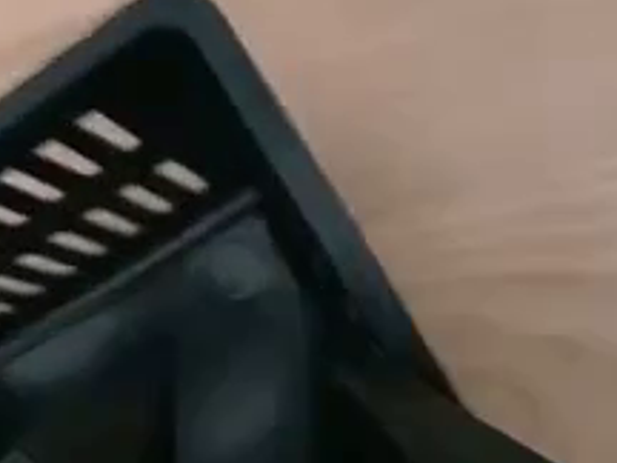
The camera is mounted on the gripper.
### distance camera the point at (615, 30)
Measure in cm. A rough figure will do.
16 cm or so.

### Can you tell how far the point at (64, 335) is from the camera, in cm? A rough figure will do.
17 cm or so.

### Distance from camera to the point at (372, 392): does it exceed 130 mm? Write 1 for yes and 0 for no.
0

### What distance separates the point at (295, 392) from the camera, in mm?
That's 163 mm.

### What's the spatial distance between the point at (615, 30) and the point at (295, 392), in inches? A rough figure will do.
Just about 3 in.

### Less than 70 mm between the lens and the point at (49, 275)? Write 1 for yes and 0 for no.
0

